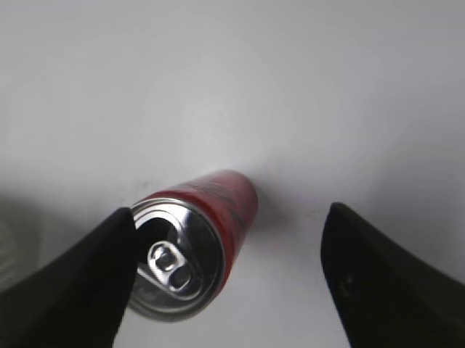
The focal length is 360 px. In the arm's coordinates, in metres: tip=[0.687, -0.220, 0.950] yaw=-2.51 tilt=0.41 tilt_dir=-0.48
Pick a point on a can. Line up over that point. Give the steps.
Can: at (190, 243)
Where the gripper would land: (240, 220)
Gap right in the image ≈ -0.016 m
Gap up in the image ≈ -0.005 m
Image right, in the arm's axes = (cos(yaw), sin(yaw)) = (cos(-2.51), sin(-2.51)) = (-0.807, -0.590)
Image up, in the arm's axes = (-sin(yaw), cos(yaw)) = (0.590, -0.807)
Move = gap right · image right + gap up · image up = -0.016 · (-0.807, -0.590) + (-0.005) · (0.590, -0.807) = (0.010, 0.013) m
New position = tip + move = (0.687, -0.220) + (0.010, 0.013) = (0.697, -0.207) m
Distance to move = √(0.010² + 0.013²) = 0.016 m
Already lined up (within 0.02 m)? 0.016 < 0.02, so yes
